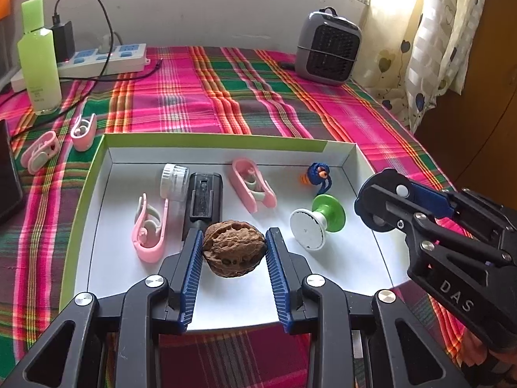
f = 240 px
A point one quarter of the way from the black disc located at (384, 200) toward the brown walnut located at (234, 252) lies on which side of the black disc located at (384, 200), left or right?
Left
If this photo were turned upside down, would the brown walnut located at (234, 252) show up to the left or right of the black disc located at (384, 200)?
Right
